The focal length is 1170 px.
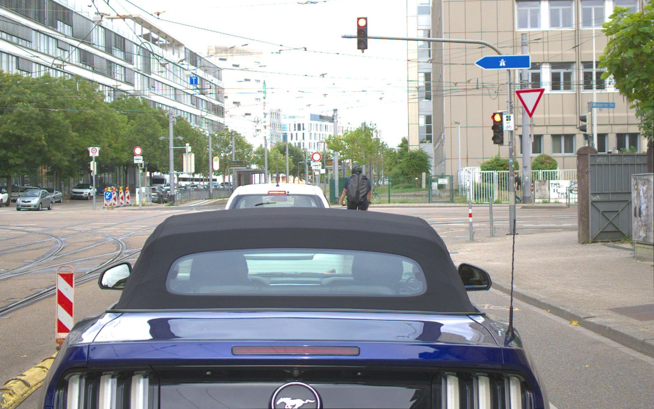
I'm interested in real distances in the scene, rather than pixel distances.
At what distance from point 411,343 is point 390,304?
2.31ft

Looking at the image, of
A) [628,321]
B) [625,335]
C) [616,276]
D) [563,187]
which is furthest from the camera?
[563,187]

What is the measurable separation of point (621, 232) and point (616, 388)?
1519 cm

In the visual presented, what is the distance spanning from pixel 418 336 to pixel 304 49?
2998 centimetres

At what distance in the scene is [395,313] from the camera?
4339mm

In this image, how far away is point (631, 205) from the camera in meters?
23.5

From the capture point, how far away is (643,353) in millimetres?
10710

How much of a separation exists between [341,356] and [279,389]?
29cm

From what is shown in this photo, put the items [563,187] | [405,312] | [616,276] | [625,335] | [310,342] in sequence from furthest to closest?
[563,187], [616,276], [625,335], [405,312], [310,342]

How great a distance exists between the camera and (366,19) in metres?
29.2

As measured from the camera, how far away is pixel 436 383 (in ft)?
11.9

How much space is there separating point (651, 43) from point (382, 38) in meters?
6.90

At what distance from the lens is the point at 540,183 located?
68.8 m

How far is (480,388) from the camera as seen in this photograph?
3.65 meters

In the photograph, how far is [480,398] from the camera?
3.69m

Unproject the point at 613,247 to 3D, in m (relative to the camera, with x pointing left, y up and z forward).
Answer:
(-5.58, -0.91, 22.55)

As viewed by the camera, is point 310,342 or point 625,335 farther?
point 625,335

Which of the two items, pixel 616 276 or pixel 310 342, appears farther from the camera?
pixel 616 276

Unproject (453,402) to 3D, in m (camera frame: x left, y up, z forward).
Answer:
(-0.40, -0.63, 3.67)

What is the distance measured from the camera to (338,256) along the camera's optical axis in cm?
458

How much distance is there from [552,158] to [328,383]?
7192 centimetres

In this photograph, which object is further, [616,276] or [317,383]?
[616,276]

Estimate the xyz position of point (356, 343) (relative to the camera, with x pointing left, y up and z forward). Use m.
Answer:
(-0.11, -0.48, 3.94)
